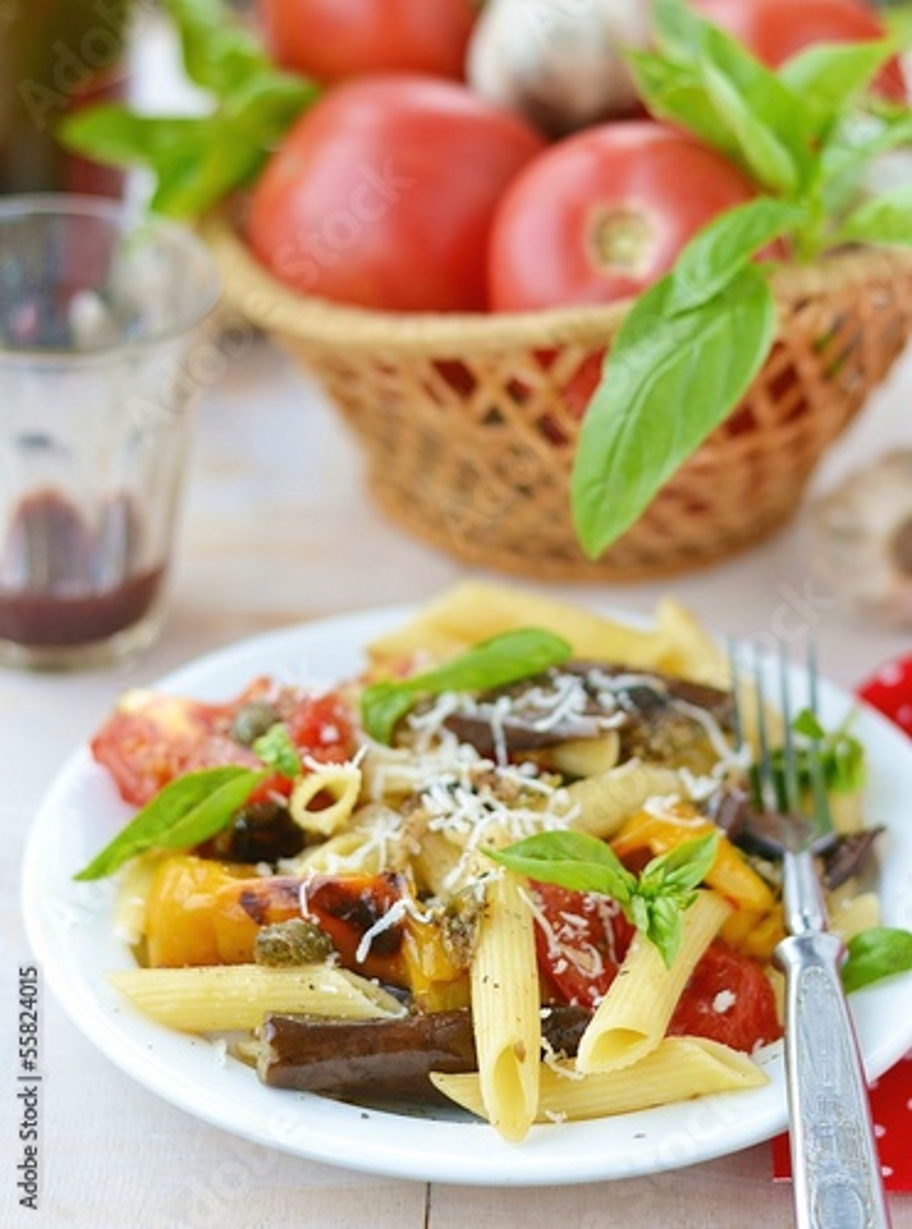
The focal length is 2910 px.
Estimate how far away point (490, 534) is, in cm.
81.0
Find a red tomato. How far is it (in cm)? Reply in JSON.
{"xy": [389, 195], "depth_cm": 76.9}
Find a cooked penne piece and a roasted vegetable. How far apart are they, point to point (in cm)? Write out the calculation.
Cooked penne piece: at (625, 1085), depth ≈ 58.5 cm
Roasted vegetable: at (387, 1053), depth ≈ 58.4 cm
Offset across the image ≈ 4.8 cm
Depth offset = 58.5 − 58.4 = 0.1 cm
Total distance = √(offset across the image² + depth offset²) = √(4.8² + 0.1²) = 4.8 cm
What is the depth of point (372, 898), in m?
0.606
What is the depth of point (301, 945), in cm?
60.2
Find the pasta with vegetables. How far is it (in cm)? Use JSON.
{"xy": [463, 871], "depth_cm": 61.8}
